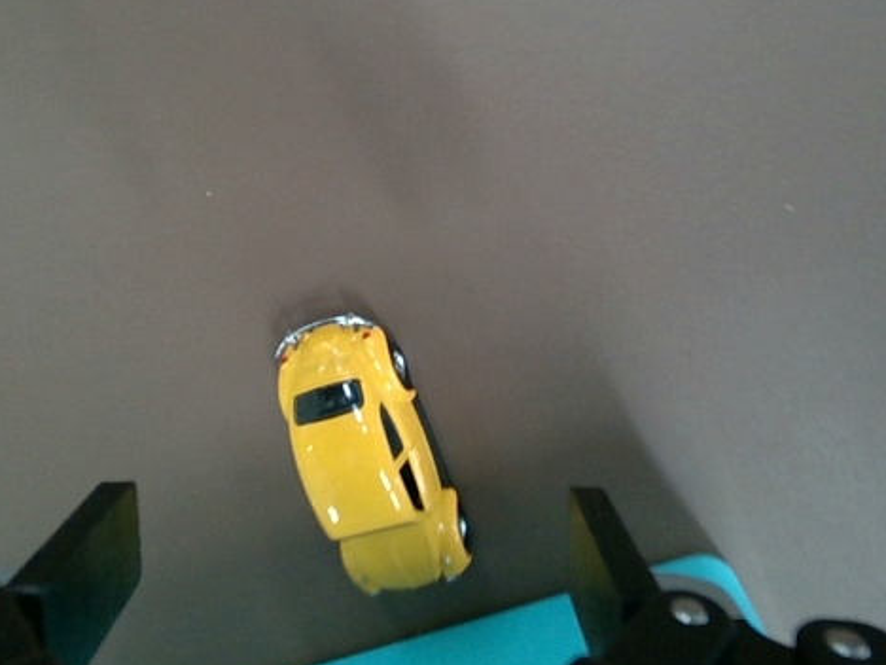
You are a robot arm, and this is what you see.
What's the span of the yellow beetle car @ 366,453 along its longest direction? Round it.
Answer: Roughly 10 centimeters.
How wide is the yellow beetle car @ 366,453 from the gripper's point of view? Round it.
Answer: Roughly 5 centimeters.
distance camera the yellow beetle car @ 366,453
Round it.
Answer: Roughly 25 centimeters.
